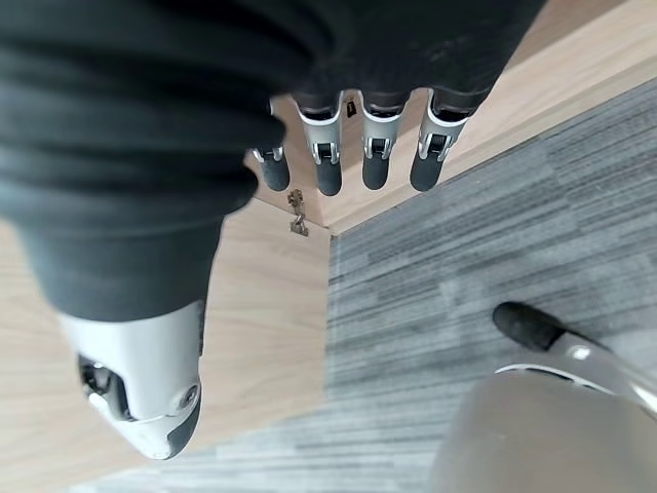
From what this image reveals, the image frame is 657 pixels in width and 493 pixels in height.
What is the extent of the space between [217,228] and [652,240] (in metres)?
0.68

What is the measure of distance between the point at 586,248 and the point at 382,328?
389 millimetres

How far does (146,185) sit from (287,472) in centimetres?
93.7

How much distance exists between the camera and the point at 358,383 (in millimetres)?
736

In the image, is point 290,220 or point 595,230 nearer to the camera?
point 595,230

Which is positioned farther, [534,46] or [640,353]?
[534,46]

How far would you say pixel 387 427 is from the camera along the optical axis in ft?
2.24

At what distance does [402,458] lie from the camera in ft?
2.14

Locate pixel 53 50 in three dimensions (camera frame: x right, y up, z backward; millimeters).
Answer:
(-29, 23, -36)

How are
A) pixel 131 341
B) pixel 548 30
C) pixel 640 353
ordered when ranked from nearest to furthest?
pixel 131 341 → pixel 640 353 → pixel 548 30

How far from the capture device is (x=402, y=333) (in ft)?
2.27

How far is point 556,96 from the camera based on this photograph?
541 millimetres

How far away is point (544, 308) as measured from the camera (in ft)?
1.82

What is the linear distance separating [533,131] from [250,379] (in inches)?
26.94

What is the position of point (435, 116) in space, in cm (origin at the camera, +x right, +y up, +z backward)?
(4.8, 5.7, -12.8)

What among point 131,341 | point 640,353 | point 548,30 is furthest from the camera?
point 548,30

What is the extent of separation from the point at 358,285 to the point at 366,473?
0.41m

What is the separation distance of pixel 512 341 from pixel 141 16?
26.55 inches

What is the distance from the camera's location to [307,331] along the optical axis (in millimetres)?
731

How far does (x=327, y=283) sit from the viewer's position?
0.83 metres

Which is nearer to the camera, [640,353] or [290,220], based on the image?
[640,353]

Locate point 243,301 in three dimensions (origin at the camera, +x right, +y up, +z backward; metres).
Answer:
(-0.127, -0.072, -0.592)

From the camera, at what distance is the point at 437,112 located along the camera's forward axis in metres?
0.12
